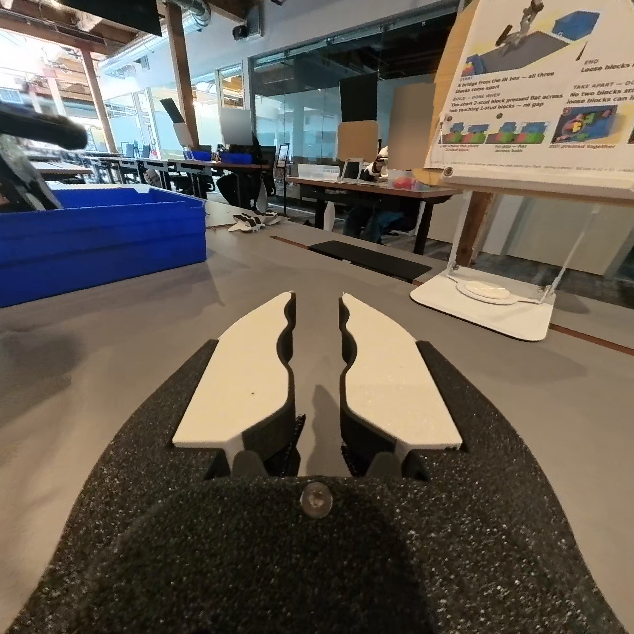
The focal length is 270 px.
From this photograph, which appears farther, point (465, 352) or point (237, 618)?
point (465, 352)

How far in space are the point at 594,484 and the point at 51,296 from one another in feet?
1.84

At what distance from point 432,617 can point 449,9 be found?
4599 mm

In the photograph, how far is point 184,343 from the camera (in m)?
0.27

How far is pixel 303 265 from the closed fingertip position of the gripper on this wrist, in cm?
36.5

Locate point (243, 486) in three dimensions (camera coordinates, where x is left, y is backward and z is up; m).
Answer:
(0.014, -0.050, -0.032)

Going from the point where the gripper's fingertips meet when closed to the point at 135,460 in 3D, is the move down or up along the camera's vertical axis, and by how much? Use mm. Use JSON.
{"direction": "down", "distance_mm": 41}

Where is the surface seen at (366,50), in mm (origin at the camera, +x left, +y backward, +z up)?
(-663, -3598, 3602)

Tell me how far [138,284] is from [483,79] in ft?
1.80

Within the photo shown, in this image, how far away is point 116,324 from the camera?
0.30 m

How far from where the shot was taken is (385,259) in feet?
1.81

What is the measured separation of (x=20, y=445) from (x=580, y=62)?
2.014 feet

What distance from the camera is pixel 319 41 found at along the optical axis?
392.3 cm

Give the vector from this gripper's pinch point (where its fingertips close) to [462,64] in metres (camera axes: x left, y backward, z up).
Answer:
(-0.200, -0.222, 0.335)

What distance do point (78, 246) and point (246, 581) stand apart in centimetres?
43.5

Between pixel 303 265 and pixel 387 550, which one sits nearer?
pixel 387 550

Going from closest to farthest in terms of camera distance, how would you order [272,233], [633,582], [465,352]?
[633,582]
[465,352]
[272,233]

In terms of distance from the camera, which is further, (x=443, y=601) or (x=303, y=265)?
(x=303, y=265)

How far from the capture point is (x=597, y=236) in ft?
8.82

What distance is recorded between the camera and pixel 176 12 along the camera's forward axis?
3851 mm

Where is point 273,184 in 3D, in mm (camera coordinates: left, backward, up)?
(609, -3703, 1846)

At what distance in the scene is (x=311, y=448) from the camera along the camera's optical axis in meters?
0.18

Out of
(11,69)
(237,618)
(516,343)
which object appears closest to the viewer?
(237,618)

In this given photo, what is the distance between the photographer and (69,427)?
184 mm

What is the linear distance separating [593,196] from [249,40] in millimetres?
6562

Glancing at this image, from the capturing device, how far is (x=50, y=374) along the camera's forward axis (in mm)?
225

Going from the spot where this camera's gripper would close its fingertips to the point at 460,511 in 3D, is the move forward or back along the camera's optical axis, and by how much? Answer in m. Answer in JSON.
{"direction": "back", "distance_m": 0.096}
